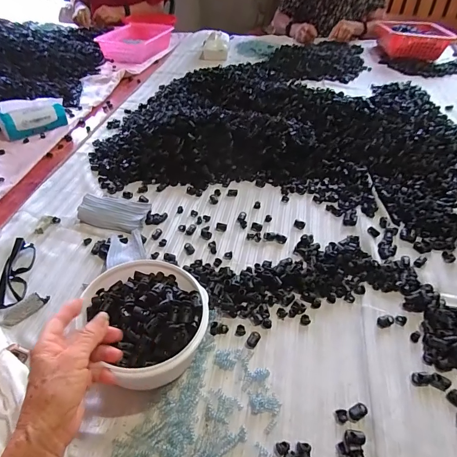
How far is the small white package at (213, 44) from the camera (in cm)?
136.5
